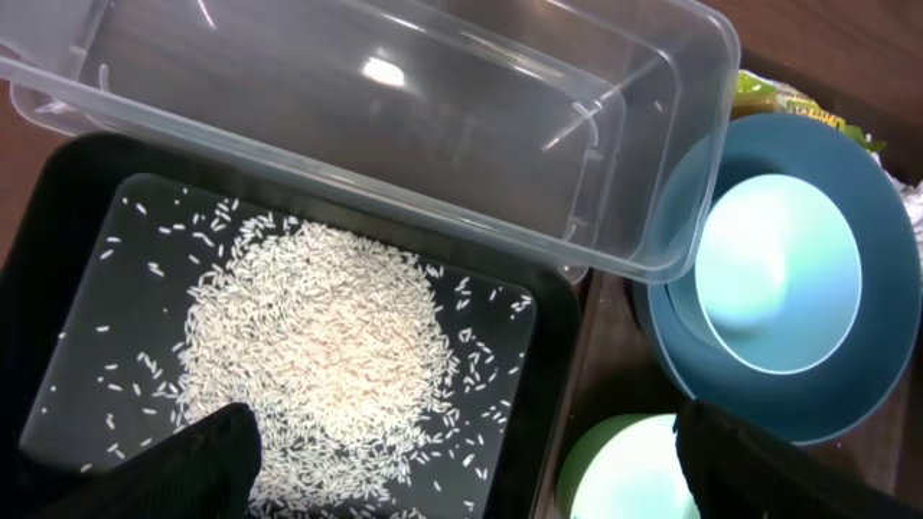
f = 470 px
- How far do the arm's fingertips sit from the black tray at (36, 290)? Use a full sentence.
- The separation between the fingertips and the black tray at (36, 290) measures 24.9 cm.
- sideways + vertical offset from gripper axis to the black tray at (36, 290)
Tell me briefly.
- Go 21.0 cm to the left and 4.1 cm down.
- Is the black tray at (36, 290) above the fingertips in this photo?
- Yes.
